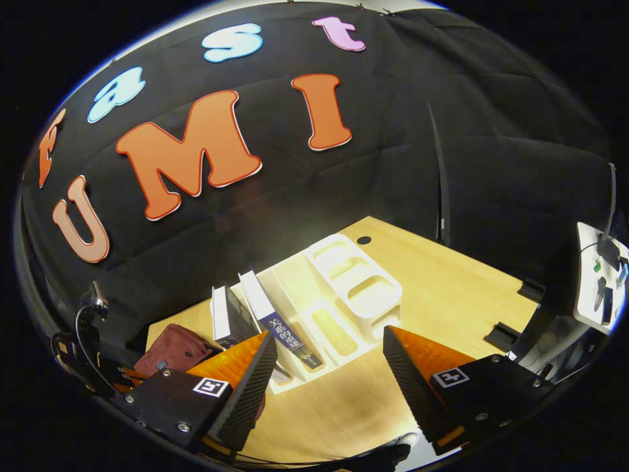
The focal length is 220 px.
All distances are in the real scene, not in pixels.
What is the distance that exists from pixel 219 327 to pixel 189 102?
0.573 meters

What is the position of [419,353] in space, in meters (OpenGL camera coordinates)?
(0.059, -0.075, -0.091)

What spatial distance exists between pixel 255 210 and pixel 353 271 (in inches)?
13.86

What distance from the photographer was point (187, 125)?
38.3cm

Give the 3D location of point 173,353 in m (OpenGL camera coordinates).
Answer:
(-0.351, -0.324, -0.351)

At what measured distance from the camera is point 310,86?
0.452m

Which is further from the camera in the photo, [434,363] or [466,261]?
[466,261]

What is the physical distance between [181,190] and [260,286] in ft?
1.223

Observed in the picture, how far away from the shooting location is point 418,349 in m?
0.095

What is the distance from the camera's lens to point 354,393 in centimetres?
28.5

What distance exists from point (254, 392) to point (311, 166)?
2.006 feet

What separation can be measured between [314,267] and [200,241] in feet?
1.216

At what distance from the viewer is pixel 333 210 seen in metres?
0.716

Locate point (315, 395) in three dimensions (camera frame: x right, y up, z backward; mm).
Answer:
(-1, -357, -301)

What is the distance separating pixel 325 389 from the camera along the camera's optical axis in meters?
0.311

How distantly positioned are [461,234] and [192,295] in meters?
1.106

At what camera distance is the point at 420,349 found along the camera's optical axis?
0.094m

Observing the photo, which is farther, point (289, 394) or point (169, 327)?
point (169, 327)

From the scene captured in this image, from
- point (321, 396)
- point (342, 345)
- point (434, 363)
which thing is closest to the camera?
point (434, 363)

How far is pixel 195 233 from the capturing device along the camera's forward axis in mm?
541

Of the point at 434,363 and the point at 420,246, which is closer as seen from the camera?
the point at 434,363

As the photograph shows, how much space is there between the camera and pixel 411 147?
0.703 metres

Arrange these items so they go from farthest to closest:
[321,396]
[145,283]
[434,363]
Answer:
[145,283], [321,396], [434,363]
